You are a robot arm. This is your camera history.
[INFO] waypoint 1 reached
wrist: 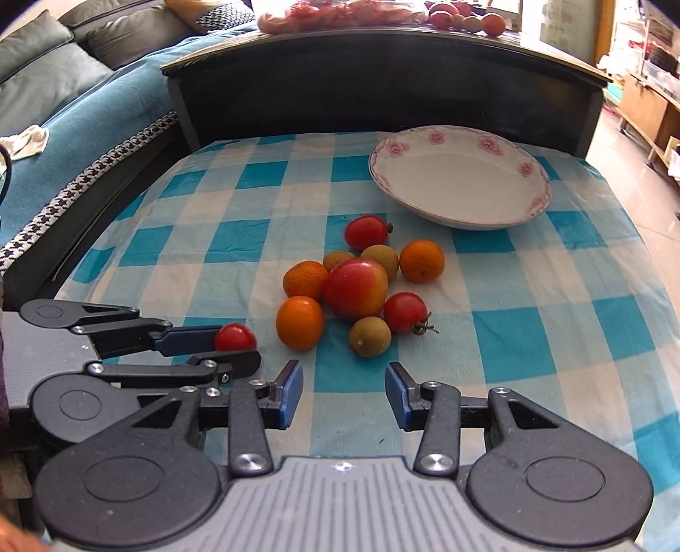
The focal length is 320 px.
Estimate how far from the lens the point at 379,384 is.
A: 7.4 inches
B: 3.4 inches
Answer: A
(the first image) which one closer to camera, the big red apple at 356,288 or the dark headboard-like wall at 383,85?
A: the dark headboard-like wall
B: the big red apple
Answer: B
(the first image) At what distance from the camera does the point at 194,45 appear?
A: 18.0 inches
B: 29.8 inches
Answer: A
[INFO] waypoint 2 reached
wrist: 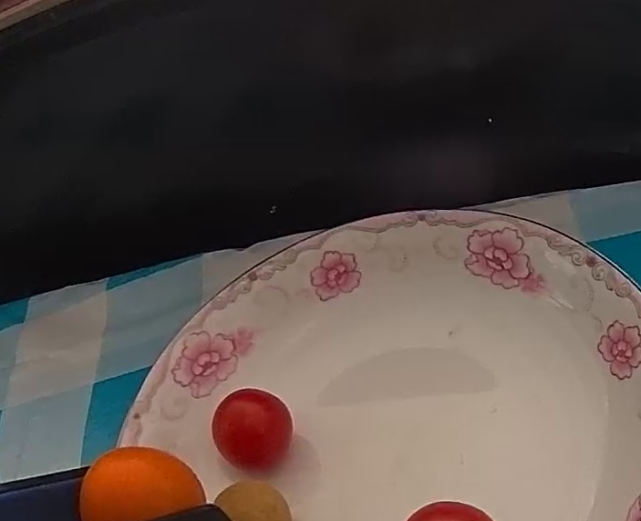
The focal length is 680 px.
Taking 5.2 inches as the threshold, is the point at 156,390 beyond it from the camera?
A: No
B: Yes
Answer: B
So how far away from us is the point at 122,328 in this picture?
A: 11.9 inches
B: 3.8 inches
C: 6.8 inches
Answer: A
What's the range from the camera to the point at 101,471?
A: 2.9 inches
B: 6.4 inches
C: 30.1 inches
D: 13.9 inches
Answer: B
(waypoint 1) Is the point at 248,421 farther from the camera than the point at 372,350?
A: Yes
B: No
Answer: B
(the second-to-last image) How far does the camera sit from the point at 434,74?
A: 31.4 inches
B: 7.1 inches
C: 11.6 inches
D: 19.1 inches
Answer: C
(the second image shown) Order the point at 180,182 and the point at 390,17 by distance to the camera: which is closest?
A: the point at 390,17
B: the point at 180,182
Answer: A
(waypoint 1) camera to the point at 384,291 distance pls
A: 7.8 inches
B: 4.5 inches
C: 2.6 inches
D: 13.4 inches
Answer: A
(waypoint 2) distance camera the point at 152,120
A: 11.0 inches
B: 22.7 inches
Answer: A
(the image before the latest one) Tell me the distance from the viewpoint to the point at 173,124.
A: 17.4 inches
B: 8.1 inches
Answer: A
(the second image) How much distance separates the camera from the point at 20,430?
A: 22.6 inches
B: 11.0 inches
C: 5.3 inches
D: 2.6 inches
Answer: B
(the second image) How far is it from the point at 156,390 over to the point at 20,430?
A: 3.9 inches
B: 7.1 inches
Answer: A
